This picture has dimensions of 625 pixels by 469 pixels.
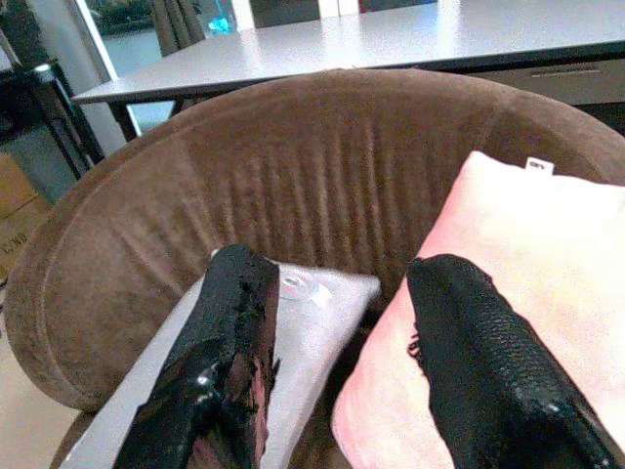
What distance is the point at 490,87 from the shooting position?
1.710 ft

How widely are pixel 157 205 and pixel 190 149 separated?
10.1 centimetres

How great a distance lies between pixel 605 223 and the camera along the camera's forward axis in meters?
0.314

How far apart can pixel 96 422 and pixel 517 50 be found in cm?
73.6

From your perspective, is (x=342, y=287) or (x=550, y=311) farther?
(x=342, y=287)

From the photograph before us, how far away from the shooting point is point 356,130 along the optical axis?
57.2 cm

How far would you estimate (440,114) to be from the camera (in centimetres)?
52.3

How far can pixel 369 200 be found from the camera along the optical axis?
574 millimetres

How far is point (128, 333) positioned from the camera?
1.910 feet

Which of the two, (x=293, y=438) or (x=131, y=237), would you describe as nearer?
(x=293, y=438)

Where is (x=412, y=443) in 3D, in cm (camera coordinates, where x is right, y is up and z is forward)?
(9.1, -19.4, 36.4)

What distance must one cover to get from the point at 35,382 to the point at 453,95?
0.698 m

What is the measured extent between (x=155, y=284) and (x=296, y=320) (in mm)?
255

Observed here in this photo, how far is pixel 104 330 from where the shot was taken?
0.561 metres

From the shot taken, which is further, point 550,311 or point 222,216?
point 222,216

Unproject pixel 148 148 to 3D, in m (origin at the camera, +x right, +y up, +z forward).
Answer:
(-0.260, 0.132, 0.625)

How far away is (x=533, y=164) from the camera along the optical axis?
0.401 meters

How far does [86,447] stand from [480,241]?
1.474ft

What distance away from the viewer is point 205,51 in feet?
3.665

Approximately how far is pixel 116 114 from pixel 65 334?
582mm

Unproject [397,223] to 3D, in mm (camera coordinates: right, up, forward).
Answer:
(119, 11, 563)
